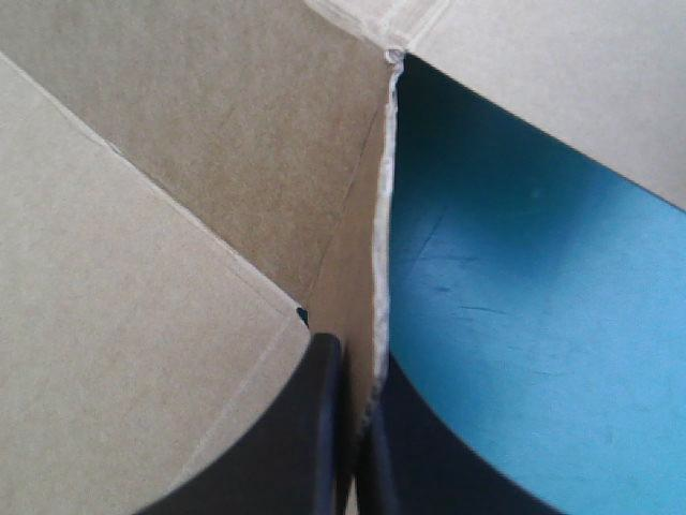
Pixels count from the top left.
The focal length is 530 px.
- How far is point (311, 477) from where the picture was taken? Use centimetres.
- I'd say 6.7 cm.
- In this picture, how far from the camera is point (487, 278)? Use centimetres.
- Maybe 22.8 cm.
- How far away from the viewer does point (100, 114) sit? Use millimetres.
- Maybe 266 mm.
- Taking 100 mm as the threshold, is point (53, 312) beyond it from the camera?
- yep
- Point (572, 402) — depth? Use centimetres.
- 21.6 cm from the camera.
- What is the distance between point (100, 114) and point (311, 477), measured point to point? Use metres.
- It comes to 0.248 m.
